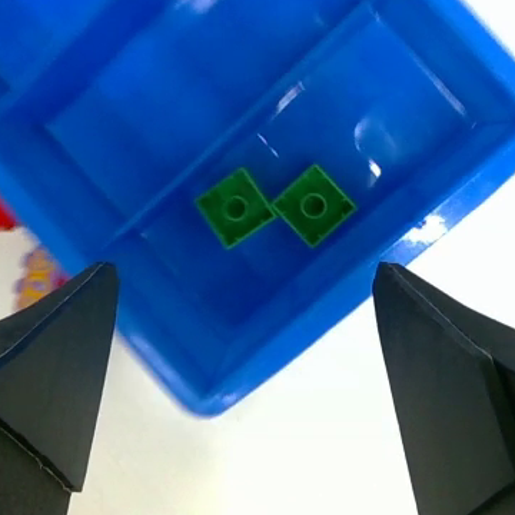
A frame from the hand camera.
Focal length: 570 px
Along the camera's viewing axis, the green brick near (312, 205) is 0.293 m out.
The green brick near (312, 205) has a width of 0.032 m.
